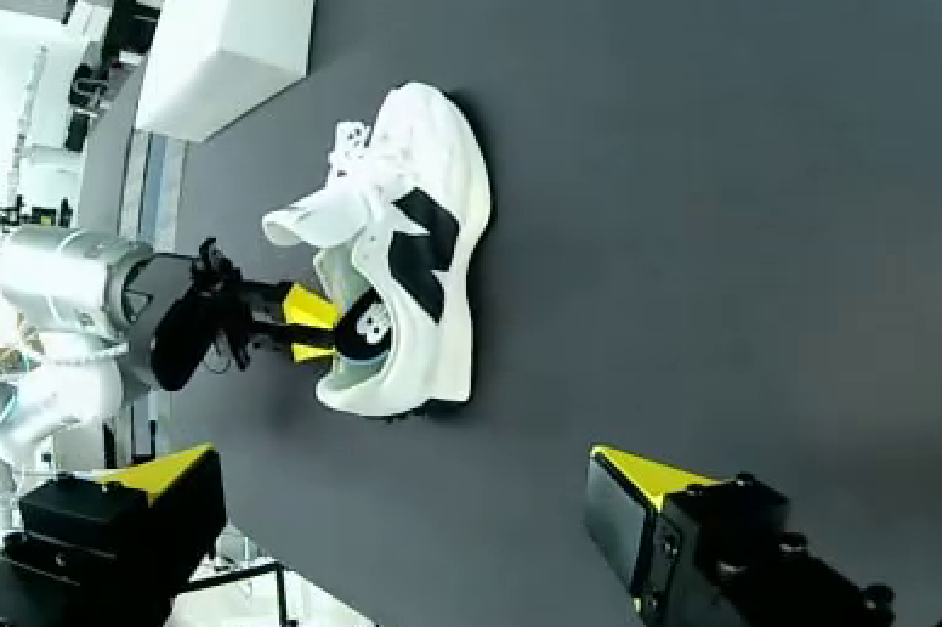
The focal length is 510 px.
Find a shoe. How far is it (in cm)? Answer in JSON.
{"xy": [396, 219], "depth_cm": 39.2}
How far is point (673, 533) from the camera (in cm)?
6.6
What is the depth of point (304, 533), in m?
0.59
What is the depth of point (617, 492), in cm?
8.8
